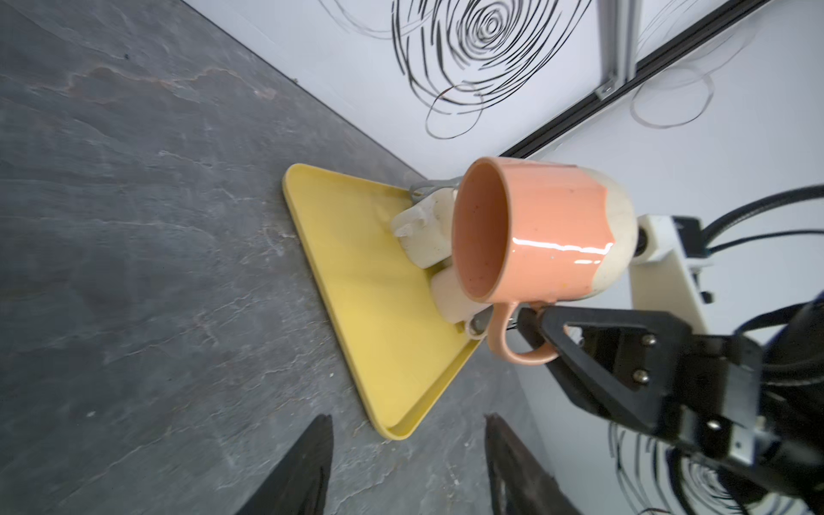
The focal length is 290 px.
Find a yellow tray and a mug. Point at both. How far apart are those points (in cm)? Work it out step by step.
Yellow tray: at (407, 352), depth: about 32.8 cm
Mug: at (545, 229), depth: about 15.6 cm
Difference in the image plane: about 13.6 cm
Depth difference = 32.8 - 15.6 = 17.2 cm
Distance = sqrt(difference in the image plane^2 + depth difference^2) = sqrt(13.6^2 + 17.2^2) = 21.9 cm
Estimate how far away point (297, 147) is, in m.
0.327
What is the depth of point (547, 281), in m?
0.165
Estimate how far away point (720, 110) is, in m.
0.521
